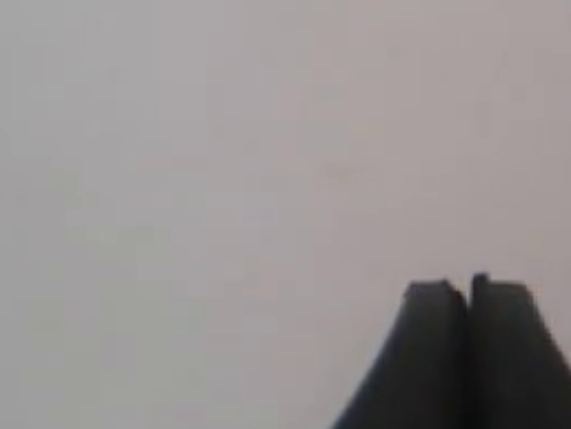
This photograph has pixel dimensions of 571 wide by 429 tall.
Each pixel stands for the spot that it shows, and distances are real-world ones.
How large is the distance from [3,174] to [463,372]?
17.7 cm

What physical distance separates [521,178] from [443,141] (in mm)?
20

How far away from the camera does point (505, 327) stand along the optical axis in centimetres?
10.4

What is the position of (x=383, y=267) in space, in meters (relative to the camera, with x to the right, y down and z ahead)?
(0.020, 0.011, 0.225)

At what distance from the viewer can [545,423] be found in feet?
0.286

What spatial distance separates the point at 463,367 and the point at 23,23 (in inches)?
8.08

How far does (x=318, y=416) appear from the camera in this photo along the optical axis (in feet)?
0.701

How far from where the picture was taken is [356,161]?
0.783ft

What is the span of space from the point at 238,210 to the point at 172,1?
0.064 m

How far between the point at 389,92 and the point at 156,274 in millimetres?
64

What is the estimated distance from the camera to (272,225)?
23.5 centimetres

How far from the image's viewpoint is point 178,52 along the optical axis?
26.3 centimetres

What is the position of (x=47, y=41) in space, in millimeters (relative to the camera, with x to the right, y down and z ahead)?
(-57, -42, 272)

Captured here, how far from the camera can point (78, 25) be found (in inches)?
10.75

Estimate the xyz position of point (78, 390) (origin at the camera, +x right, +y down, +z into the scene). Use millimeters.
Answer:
(-39, 33, 225)

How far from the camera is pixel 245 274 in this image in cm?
23.0

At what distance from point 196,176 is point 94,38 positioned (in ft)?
0.164

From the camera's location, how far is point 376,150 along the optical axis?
239 mm
